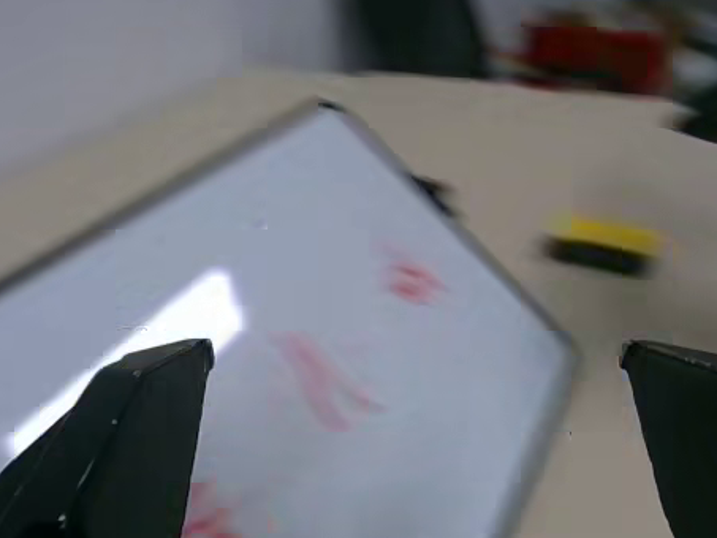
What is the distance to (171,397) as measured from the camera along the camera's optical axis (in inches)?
3.30

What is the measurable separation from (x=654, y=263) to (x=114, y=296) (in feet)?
1.19

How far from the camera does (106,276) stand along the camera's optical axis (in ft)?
0.80

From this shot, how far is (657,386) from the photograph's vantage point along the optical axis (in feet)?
0.30

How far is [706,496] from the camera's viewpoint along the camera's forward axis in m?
0.08

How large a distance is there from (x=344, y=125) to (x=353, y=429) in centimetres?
17.5

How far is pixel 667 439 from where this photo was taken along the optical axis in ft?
0.29

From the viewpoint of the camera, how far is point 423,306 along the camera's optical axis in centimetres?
31.6

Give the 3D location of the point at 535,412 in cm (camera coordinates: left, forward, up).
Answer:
(-9.1, 31.7, -7.4)

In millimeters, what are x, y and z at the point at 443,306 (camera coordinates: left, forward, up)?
(-44, 324, -20)

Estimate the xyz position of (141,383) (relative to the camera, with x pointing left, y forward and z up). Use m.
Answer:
(0.026, 0.074, -0.014)

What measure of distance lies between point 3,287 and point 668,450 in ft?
0.72

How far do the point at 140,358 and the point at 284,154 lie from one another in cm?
24.6

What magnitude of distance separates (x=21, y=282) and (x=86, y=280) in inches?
0.87

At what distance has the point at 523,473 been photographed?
0.29m

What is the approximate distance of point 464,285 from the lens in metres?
0.34

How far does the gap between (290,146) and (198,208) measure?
0.224 ft

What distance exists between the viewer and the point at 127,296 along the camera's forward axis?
9.57 inches
